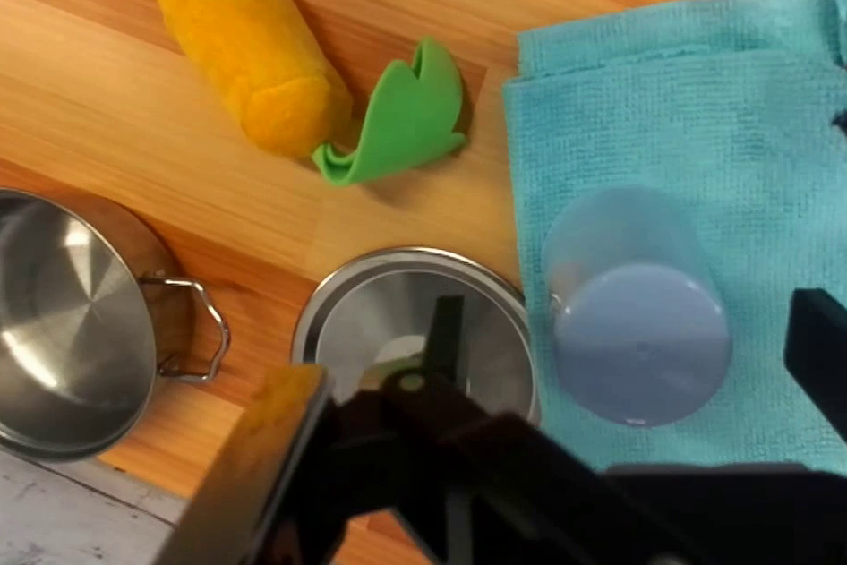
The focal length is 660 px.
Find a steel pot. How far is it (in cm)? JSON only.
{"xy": [48, 311], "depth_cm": 25.4}
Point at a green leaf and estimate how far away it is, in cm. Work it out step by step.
Location: (410, 118)
Edges: (324, 177), (461, 79)
Size in pixels = √((461 − 324)² + (177 − 79)²) = 168 px
Actual size ≈ 5.1 cm
Distance from the camera = focal length × actual size ÷ size in pixels = 660 × 5.1 ÷ 168 = 20.0 cm
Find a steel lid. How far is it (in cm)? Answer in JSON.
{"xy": [352, 319], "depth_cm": 23.8}
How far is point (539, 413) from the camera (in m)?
0.228
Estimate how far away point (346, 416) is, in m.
0.114
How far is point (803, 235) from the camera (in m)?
0.193
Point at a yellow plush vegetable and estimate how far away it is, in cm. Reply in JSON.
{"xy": [244, 50], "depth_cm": 18.0}
